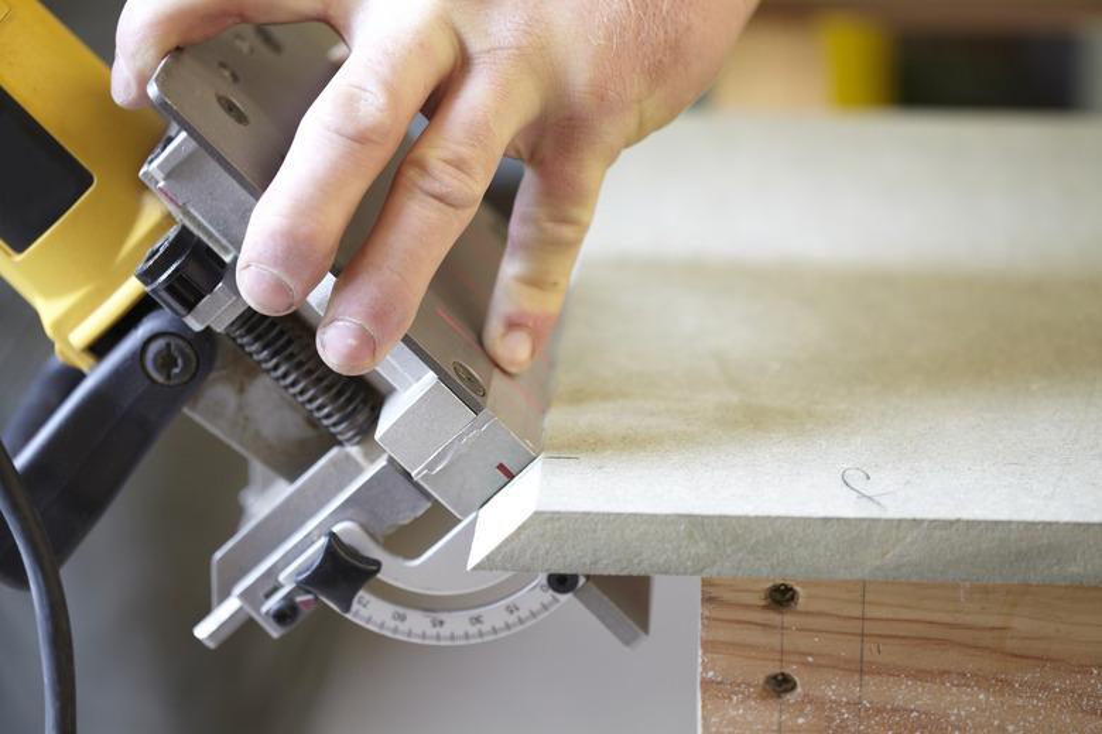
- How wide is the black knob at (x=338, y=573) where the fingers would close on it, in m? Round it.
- Something like 0.02 m.
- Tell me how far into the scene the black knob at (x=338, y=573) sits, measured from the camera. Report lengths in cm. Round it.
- 51 cm from the camera.
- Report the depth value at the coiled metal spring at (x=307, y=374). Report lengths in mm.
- It's about 525 mm away.
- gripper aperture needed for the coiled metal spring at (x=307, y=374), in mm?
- Roughly 13 mm.
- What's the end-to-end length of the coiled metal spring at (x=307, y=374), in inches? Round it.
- About 2 in, I think.
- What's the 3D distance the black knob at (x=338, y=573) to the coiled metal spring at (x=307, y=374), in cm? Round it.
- The distance is about 6 cm.
